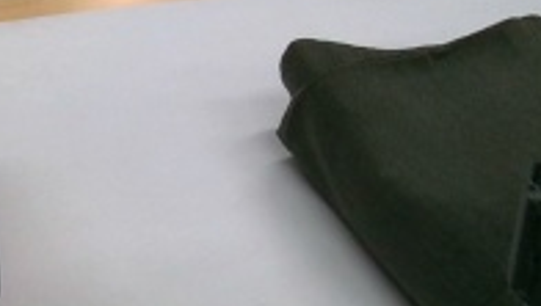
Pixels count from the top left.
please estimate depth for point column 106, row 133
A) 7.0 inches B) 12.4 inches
B) 12.4 inches

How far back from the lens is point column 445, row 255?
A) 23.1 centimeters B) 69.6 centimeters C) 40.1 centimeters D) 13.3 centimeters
A) 23.1 centimeters

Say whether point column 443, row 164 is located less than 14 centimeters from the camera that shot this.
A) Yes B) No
B) No

